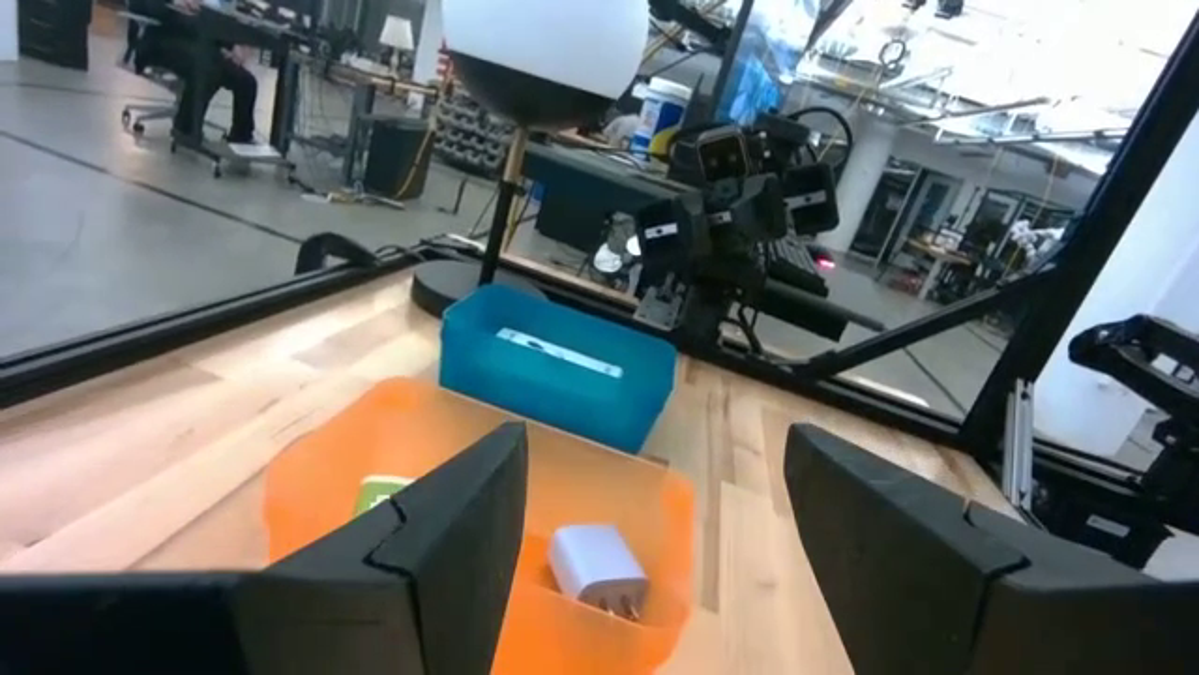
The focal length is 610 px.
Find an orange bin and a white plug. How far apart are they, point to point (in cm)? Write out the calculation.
Orange bin: pixel (409, 422), depth ≈ 34.4 cm
White plug: pixel (596, 570), depth ≈ 29.3 cm
Gap across the image ≈ 12.5 cm
Depth gap = 34.4 − 29.3 = 5.1 cm
Distance = √(gap across the image² + depth gap²) = √(12.5² + 5.1²) = 13.5 cm
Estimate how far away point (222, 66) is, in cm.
323.4
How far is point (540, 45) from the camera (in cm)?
53.1
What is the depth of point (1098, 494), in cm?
66.4
